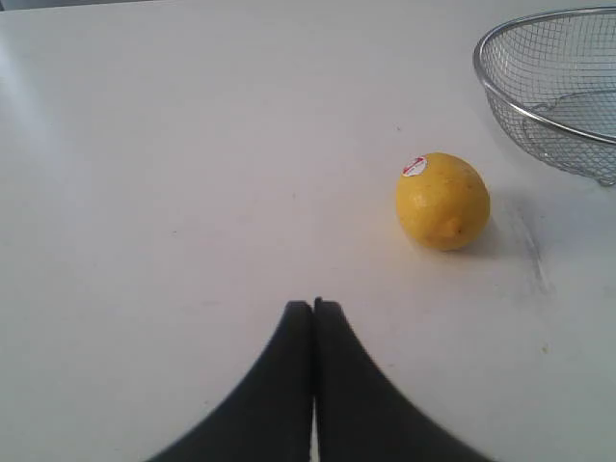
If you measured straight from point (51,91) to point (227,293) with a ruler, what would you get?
0.316 m.
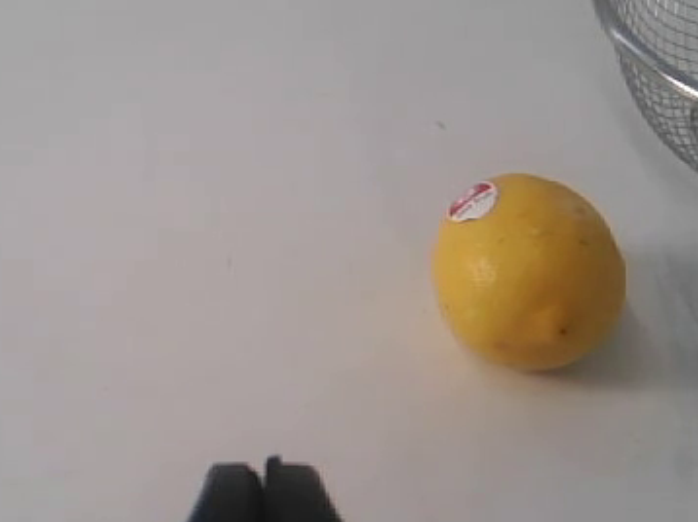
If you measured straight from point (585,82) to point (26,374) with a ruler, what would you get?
0.277 m.
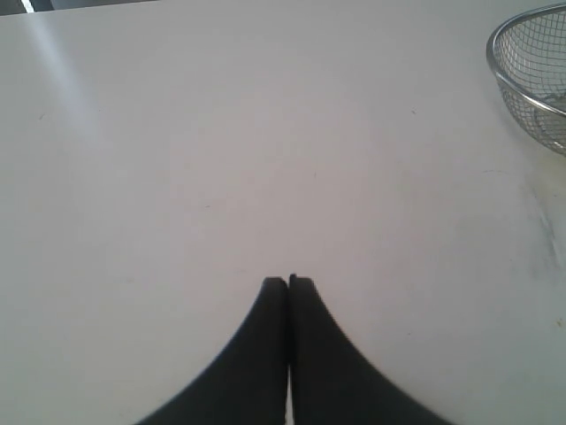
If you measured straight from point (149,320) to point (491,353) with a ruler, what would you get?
0.189 m.
